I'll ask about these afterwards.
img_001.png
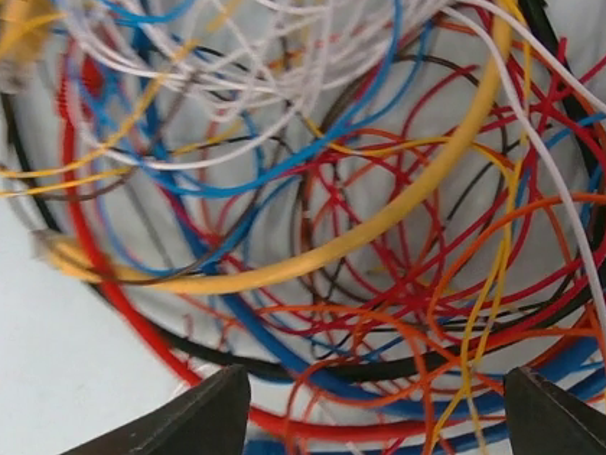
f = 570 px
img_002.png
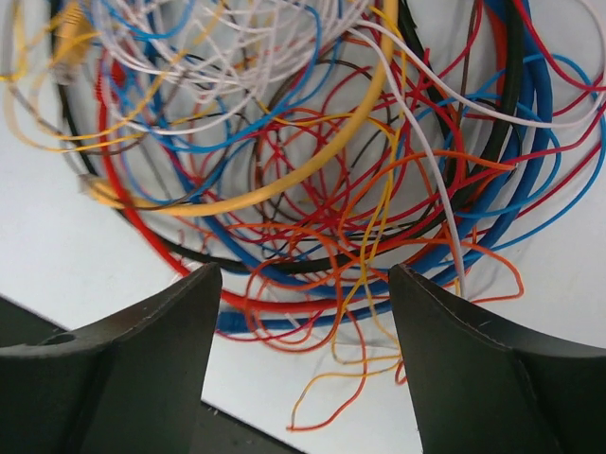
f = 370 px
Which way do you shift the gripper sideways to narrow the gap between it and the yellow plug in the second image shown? Left.
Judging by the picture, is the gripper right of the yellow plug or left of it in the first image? Right.
